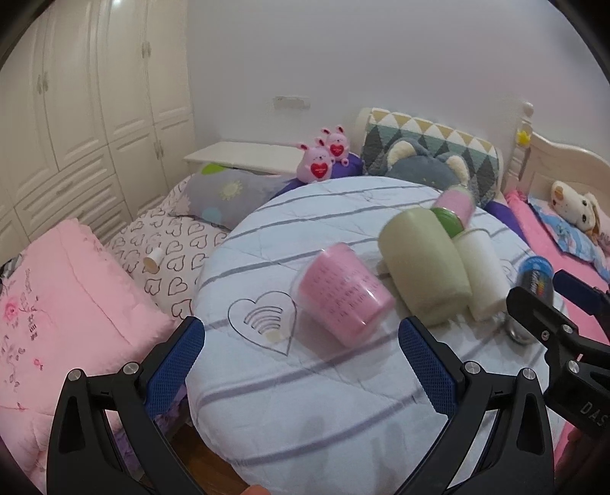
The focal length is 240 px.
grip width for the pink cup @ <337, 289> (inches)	3
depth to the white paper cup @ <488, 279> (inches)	7
